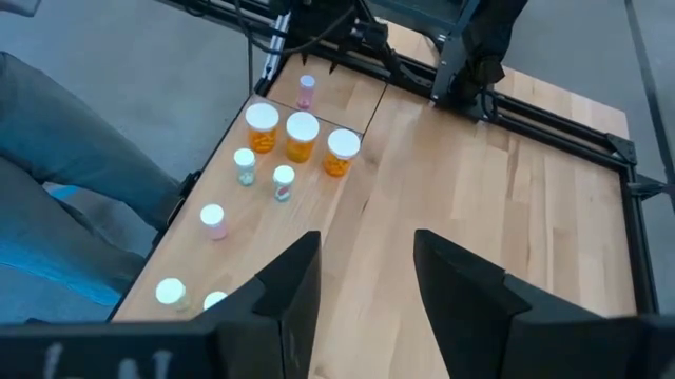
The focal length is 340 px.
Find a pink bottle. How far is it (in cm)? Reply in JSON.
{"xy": [308, 82], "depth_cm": 58.5}
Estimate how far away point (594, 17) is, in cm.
271.4
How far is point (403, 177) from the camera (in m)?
0.603
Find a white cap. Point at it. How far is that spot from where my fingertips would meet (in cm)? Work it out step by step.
Where the fingertips would meet: pixel (372, 245), depth ≈ 10.9 cm
White cap: pixel (303, 122), depth ≈ 47.6 cm
Ahead = object depth - fingertip depth = 47.6 - 10.9 = 36.7 cm
Right of the fingertips ≈ -6.0 cm
Down from the fingertips ≈ -10.9 cm
Distance = √(ahead² + right² + down²) = √(36.7² + (-6.0)² + (-10.9)²) = 38.8 cm
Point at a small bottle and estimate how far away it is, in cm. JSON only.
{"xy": [285, 174], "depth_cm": 44.3}
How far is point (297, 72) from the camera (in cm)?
67.6
